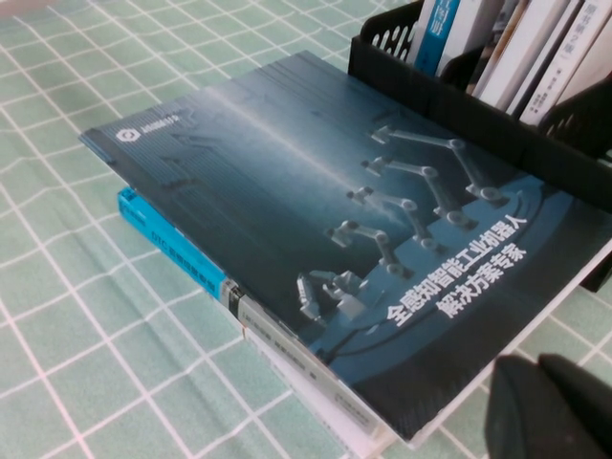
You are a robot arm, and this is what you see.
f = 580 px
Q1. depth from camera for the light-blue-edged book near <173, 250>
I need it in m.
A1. 0.416

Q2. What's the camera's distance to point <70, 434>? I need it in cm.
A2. 35.4

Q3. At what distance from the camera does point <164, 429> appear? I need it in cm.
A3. 35.7

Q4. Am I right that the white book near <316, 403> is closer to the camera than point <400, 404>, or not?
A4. No.

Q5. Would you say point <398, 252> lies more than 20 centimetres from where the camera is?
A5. Yes.

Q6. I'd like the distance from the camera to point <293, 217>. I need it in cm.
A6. 39.9

